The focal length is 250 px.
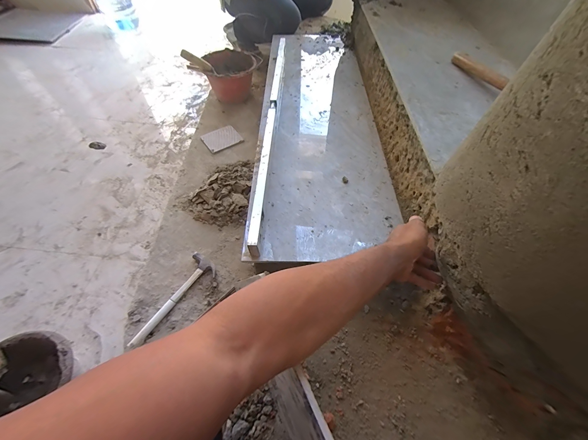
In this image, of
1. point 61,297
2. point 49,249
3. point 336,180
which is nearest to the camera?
point 336,180

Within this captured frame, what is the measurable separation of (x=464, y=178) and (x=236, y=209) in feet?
2.133

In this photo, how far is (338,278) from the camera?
0.302m

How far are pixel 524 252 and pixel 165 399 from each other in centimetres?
35.9

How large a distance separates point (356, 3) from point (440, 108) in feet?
2.873

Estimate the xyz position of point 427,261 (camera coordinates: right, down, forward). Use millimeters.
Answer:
(241, 75, 457)

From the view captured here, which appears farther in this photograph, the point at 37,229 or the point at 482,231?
the point at 37,229

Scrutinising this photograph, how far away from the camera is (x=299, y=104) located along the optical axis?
864 mm

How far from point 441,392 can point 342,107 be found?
806mm

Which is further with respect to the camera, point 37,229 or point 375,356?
point 37,229

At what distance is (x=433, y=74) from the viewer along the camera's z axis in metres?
0.640

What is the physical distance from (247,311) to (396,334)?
39.0cm

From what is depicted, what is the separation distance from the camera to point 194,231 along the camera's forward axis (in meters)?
0.826

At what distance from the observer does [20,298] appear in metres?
0.832

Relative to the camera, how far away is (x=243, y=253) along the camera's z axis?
54.0 cm

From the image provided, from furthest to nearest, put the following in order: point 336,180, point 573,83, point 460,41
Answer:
point 460,41 > point 336,180 > point 573,83

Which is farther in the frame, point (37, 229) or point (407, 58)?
point (37, 229)

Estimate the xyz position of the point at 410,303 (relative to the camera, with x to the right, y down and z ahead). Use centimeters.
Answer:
(24.3, 17.5, 52.7)

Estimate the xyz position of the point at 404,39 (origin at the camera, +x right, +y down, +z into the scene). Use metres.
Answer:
(0.336, -0.549, 0.768)

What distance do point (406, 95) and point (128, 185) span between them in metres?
1.140

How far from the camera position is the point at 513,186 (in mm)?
266

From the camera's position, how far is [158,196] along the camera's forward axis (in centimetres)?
109.8

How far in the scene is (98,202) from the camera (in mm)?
1062
